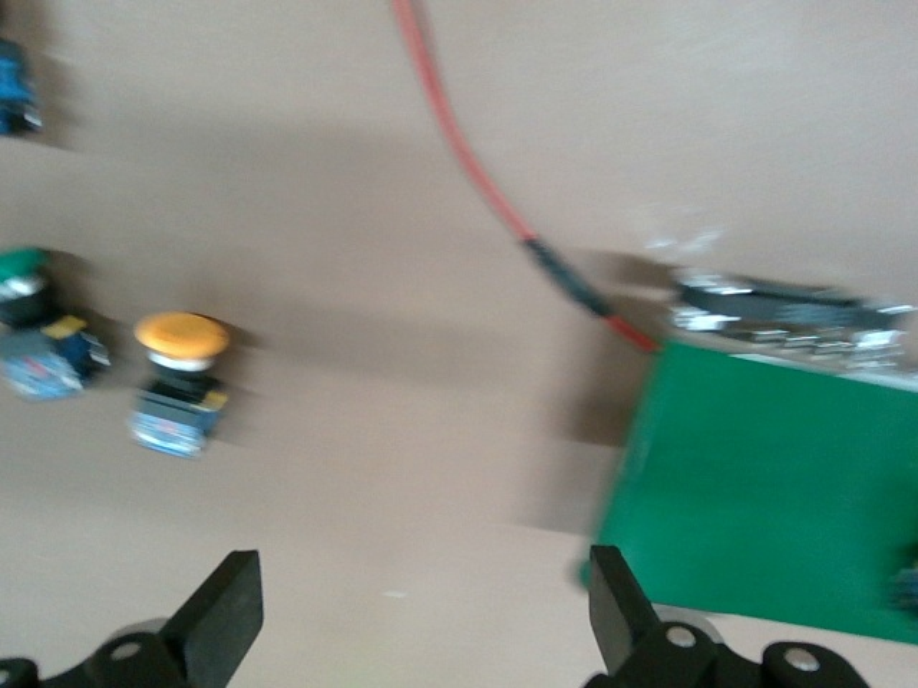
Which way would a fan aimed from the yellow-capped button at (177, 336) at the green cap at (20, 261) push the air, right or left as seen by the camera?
Left.
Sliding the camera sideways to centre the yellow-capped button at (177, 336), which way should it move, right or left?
Left.
